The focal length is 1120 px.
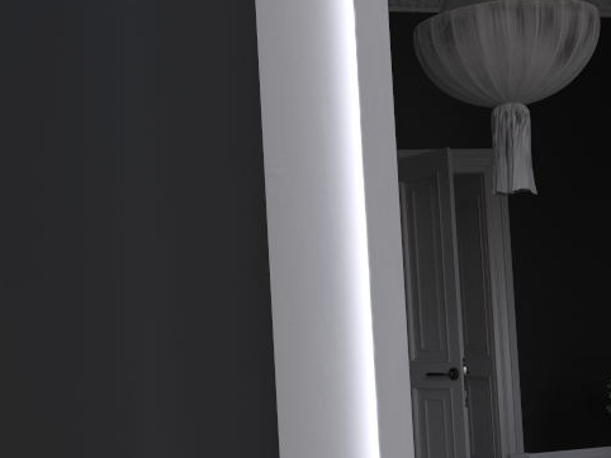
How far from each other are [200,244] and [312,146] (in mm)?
185

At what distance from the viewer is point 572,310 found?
27.4 feet

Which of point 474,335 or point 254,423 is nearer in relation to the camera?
point 254,423

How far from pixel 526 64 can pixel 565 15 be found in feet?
0.79

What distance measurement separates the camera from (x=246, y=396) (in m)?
1.15

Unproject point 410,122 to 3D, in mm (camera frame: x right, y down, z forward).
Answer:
(738, -754, 8079)

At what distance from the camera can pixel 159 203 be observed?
45.0 inches

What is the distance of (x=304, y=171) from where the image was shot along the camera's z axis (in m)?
1.06

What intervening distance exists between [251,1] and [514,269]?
723cm

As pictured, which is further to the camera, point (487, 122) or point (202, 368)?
point (487, 122)

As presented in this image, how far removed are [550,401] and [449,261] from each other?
73.2 inches

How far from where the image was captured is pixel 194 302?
3.75 ft

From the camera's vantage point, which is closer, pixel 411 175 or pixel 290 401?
pixel 290 401

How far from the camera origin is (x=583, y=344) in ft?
27.4

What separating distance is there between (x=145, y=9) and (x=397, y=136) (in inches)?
273

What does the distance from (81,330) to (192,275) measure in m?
0.13

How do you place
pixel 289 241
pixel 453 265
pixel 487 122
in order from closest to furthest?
pixel 289 241
pixel 453 265
pixel 487 122

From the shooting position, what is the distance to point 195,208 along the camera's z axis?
3.79 feet

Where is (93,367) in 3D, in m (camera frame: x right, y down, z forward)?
(-0.21, 0.14, 1.10)

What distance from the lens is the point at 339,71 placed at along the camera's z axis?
38.2 inches

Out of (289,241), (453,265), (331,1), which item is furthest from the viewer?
(453,265)

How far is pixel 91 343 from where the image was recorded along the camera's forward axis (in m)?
1.11

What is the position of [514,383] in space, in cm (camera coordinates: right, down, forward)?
(149, 111, 811)
